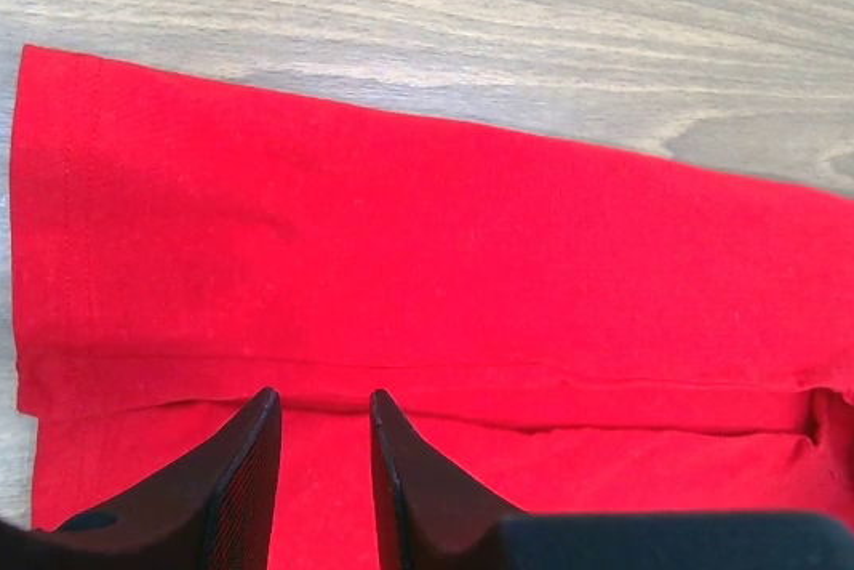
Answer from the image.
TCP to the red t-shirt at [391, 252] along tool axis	8 centimetres.
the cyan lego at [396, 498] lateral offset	Cyan lego not found.
